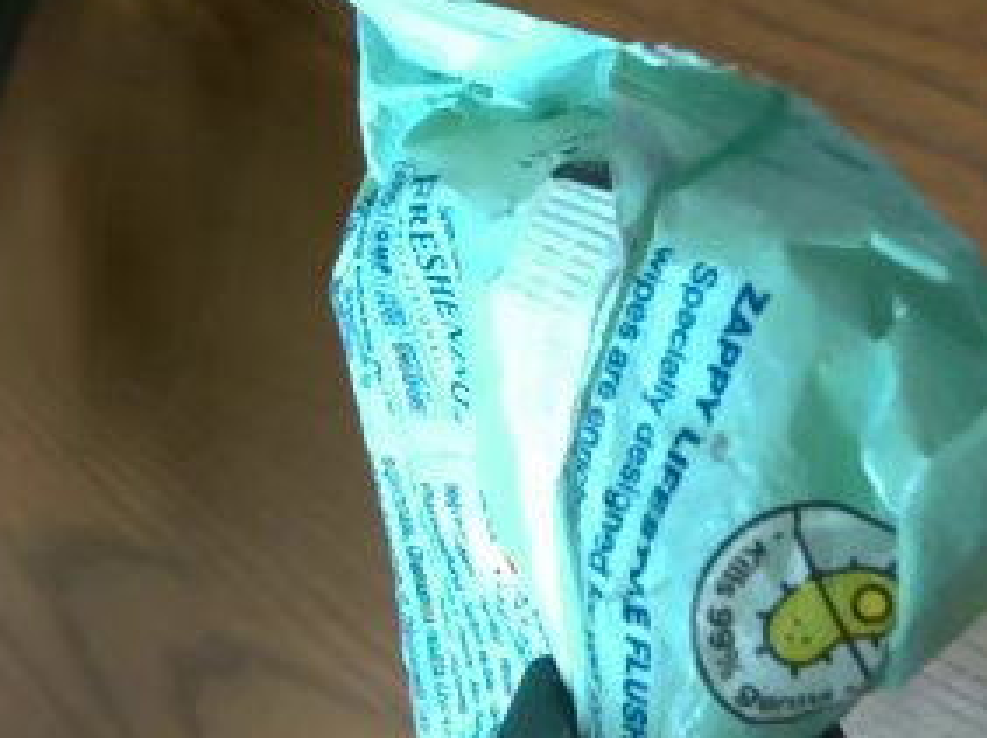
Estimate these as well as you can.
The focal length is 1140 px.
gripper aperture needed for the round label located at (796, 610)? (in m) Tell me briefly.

Somewhere near 0.011 m.

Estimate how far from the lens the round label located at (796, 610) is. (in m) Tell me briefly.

It's about 0.064 m away.

